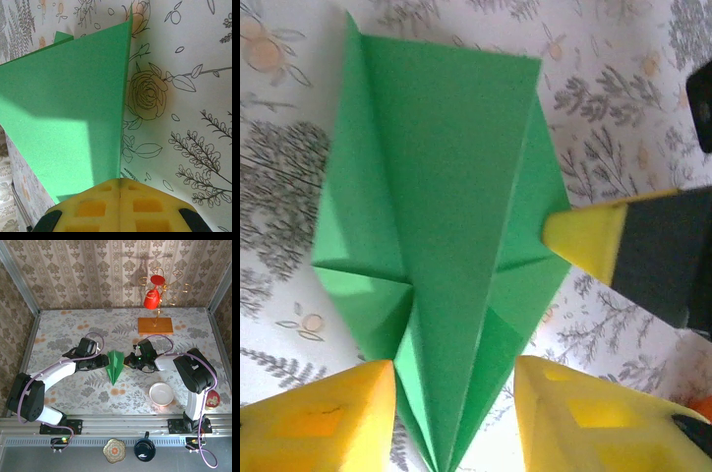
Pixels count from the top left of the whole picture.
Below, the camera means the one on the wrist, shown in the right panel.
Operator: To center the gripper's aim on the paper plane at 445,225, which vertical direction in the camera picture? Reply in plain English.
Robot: Aiming the end effector at the paper plane at 445,225 requires, in the camera image, a move up.
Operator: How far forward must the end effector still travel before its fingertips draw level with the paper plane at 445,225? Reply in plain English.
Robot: Along where the gripper points, the separation between its tips and the paper plane at 445,225 is 62 mm.
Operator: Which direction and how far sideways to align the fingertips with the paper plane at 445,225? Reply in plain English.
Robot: The horizontal offset in the image from the tool tip to the paper plane at 445,225 is 3 mm left.
